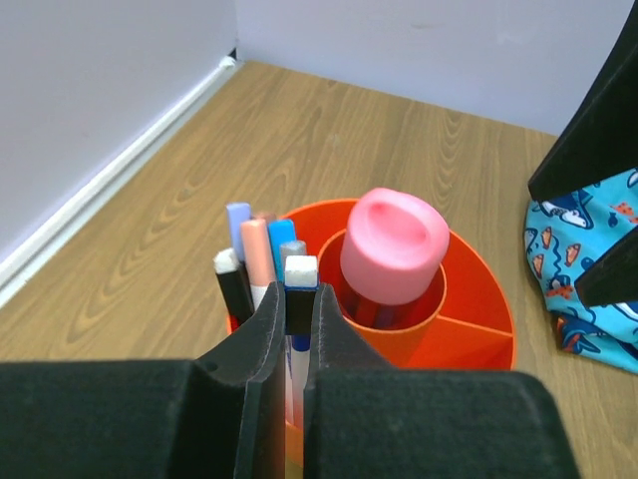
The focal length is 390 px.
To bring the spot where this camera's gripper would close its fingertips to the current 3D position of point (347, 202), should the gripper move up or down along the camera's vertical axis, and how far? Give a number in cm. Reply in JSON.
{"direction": "up", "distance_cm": 4.5}

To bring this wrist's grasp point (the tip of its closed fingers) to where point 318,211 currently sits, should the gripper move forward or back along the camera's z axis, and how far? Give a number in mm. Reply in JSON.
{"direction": "forward", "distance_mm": 96}

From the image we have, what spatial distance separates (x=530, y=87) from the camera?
1.647 feet

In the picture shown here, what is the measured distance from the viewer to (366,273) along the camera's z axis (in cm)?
15.4

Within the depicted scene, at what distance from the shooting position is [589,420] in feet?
0.87

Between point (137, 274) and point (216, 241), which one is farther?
point (216, 241)

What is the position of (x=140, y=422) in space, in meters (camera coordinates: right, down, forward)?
(-0.017, 0.016, 0.035)

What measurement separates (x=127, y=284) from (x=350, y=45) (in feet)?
1.41

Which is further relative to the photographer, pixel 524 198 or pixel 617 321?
pixel 524 198

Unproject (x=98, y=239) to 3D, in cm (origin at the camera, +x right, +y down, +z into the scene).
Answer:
(-19.1, -0.5, 33.1)

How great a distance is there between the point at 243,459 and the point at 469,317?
0.665ft

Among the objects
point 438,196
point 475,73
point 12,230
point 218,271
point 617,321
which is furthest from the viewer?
point 475,73

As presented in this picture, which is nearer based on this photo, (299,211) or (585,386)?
(299,211)

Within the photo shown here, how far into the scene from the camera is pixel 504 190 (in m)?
0.41

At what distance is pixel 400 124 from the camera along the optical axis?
477 mm

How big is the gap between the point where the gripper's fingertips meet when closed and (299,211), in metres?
0.10

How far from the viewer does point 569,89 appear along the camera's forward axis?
0.49 metres

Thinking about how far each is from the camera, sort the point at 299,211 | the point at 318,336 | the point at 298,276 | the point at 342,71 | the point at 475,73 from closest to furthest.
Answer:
the point at 318,336 < the point at 298,276 < the point at 299,211 < the point at 475,73 < the point at 342,71

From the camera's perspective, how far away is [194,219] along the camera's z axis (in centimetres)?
35.4

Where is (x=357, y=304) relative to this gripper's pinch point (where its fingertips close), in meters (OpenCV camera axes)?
(0.022, 0.008, 0.022)

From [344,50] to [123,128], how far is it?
316 millimetres

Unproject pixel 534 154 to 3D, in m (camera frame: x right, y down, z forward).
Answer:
(0.254, -0.107, 0.461)

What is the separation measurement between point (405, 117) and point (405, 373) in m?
0.49

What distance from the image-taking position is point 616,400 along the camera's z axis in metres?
0.28

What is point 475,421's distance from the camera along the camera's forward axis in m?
0.03

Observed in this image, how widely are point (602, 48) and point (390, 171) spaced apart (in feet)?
0.97

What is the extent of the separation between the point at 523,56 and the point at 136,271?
0.51m
